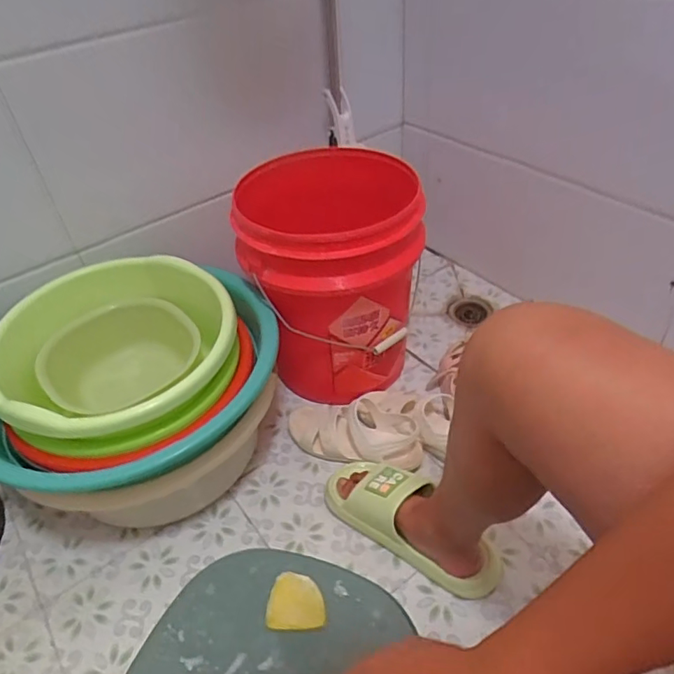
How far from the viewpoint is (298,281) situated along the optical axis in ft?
2.643

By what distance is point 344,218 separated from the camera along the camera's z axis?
1.051 m

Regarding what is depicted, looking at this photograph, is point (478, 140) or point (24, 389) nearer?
point (24, 389)

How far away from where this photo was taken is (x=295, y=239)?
0.763 meters

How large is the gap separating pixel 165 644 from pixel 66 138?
2.513ft

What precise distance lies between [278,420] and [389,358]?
0.245 metres

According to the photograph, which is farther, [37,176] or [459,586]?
[37,176]

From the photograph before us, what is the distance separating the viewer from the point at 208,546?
32.66 inches

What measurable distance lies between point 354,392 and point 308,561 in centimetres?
52.5

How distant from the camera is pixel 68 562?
826 mm

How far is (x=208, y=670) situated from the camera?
44.6cm

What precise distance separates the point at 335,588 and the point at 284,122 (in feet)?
3.508

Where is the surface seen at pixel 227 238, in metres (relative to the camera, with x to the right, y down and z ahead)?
(-0.224, -0.201, 1.090)

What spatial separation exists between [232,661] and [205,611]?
1.92 inches

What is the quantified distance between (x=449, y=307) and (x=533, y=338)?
2.880ft

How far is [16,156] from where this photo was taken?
0.885 meters

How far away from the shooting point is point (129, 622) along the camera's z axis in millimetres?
748

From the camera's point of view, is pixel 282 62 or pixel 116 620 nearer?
pixel 116 620

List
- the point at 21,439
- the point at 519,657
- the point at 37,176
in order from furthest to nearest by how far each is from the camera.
the point at 37,176 > the point at 21,439 > the point at 519,657

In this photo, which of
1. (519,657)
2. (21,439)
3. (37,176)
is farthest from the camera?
(37,176)

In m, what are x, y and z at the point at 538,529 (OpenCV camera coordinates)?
(0.299, 0.286, 0.792)

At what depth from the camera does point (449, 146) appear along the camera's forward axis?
1.193 meters

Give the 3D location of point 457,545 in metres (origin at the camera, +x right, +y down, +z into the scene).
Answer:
(0.159, 0.276, 0.705)
